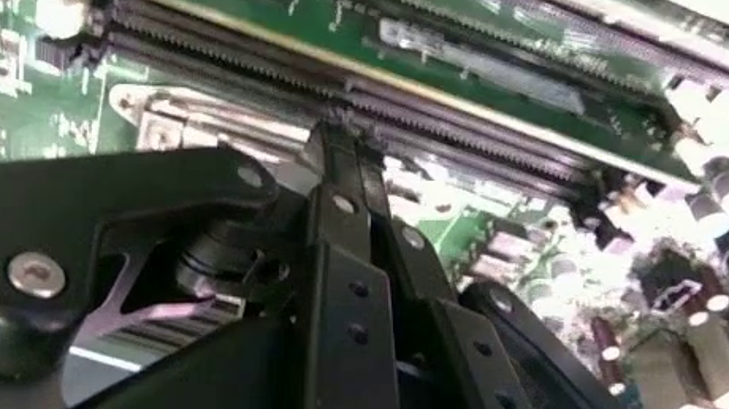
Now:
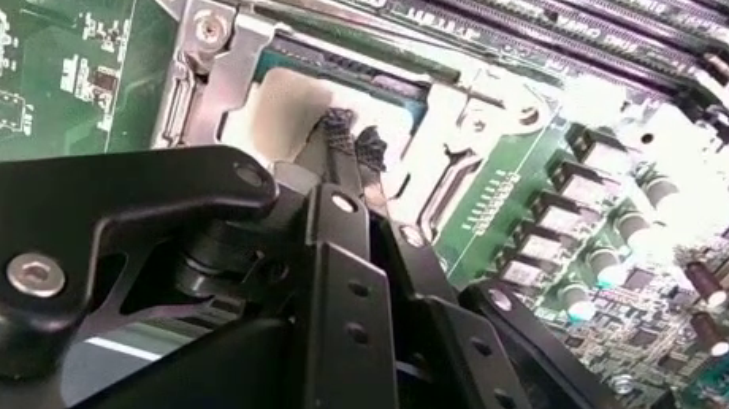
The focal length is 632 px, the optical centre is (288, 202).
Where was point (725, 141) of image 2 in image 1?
[600, 248]
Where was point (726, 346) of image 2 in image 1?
[622, 387]
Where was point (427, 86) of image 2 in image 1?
hidden
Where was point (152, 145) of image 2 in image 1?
hidden
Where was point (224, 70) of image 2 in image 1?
hidden
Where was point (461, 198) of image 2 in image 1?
hidden
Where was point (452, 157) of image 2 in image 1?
hidden
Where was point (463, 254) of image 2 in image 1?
hidden
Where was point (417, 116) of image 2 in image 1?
hidden
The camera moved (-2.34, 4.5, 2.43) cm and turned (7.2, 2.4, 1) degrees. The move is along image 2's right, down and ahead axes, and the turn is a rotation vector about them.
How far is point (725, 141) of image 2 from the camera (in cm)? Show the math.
Same point in image 1: (600, 248)
Lens distortion: small
Corrected for the turn = (600, 248) rotated by (-7.2, -2.4, -1) degrees = (574, 322)
Shift in y = 322 - 141 = 181 px
Pixels from centre = 322 - 202 = 120 px
Depth = (focal length * move down - pixels from centre * move ahead) / shift = (632 * 4.5 - 120 * 2.43) / 181 = (2844 - 291.6) / 181 = 2552.4 / 181 = 14.1 cm
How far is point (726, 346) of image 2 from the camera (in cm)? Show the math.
Same point in image 1: (622, 387)
Lens distortion: small
Corrected for the turn = (622, 387) rotated by (-7.2, -2.4, -1) degrees = (607, 466)
Shift in y = 466 - 346 = 120 px
Pixels from centre = 466 - 202 = 264 px
Depth = (focal length * move down - pixels from centre * move ahead) / shift = (632 * 4.5 - 264 * 2.43) / 120 = (2844 - 641.52) / 120 = 2202.48 / 120 = 18.4 cm
